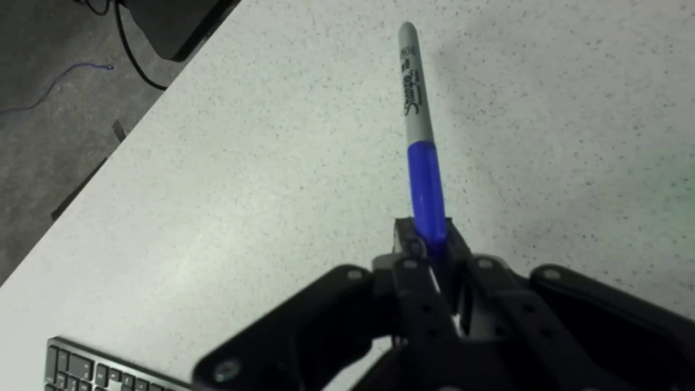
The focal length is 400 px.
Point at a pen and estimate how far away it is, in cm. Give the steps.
Pixel: (423, 166)
Edges: (407, 141), (433, 138)
Span in the image = sqrt((433 - 407)^2 + (141 - 138)^2) = 26 px
True span ≈ 1.1 cm
Distance = focal length * true span / span in the image = 400 * 1.1 / 26 = 16.9 cm
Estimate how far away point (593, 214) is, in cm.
22.1
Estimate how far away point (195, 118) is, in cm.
33.0
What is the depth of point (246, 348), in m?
0.09
